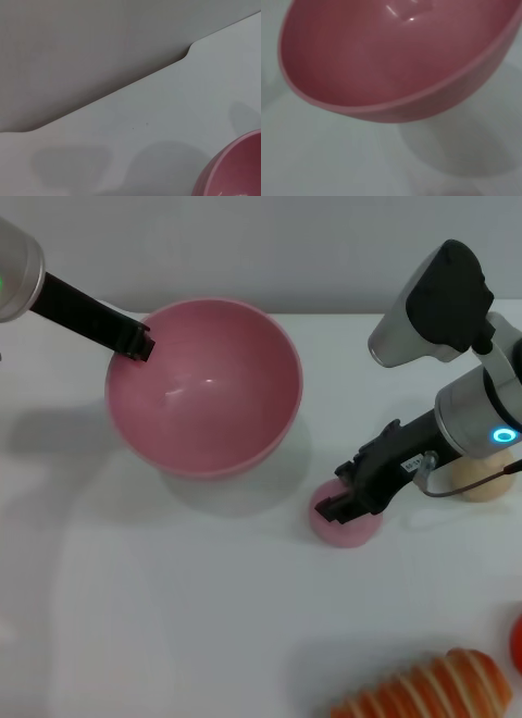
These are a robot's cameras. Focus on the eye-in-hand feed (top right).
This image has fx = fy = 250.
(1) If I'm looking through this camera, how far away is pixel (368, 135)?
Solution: 26.9cm
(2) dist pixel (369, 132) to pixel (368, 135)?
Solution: 0.4cm
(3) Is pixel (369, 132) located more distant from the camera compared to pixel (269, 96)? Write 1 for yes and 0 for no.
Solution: 0
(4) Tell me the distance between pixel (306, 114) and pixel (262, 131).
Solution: 5.3cm
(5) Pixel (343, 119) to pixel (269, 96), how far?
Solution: 10.8cm
